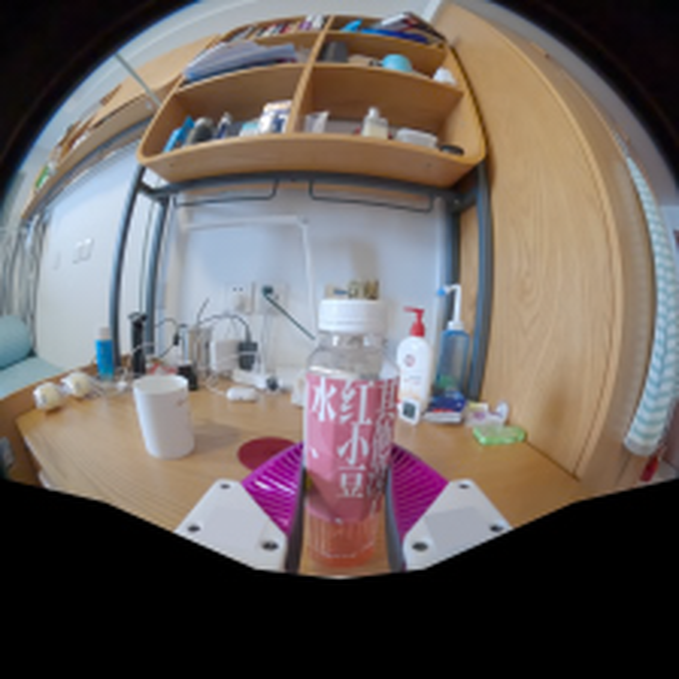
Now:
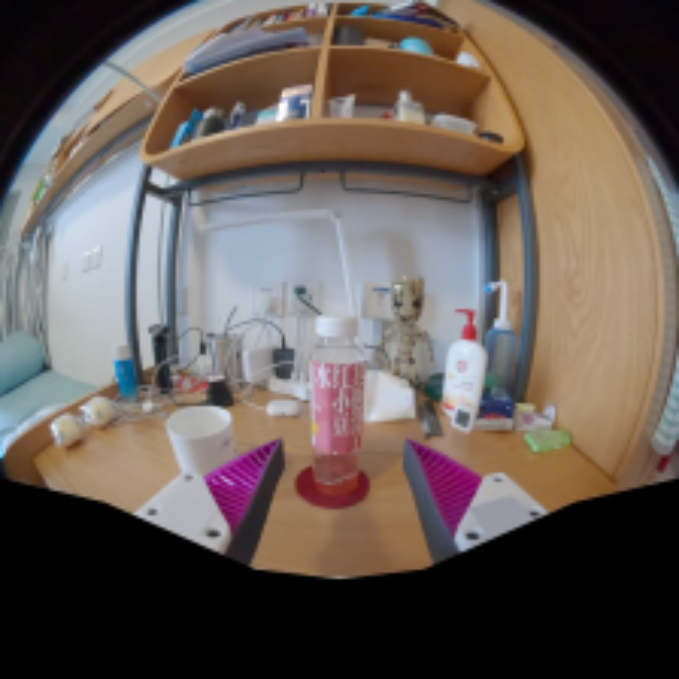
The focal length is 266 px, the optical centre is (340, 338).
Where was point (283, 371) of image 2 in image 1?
[246, 362]
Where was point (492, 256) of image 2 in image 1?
[452, 263]
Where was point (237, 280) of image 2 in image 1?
[212, 278]
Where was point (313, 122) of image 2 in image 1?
[287, 137]
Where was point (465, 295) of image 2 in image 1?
[421, 298]
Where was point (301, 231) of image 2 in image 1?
[273, 236]
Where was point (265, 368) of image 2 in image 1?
[229, 357]
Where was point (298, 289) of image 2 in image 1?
[265, 289]
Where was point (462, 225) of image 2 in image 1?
[422, 233]
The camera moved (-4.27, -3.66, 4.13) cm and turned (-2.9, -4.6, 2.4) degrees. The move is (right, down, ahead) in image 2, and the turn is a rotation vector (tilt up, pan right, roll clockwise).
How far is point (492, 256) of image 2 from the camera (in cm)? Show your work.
In image 1: (452, 263)
Lens distortion: too large to triangulate
Depth ~ 56.3 cm
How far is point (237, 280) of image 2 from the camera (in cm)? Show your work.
In image 1: (212, 278)
Lens distortion: too large to triangulate
Depth ~ 62.3 cm
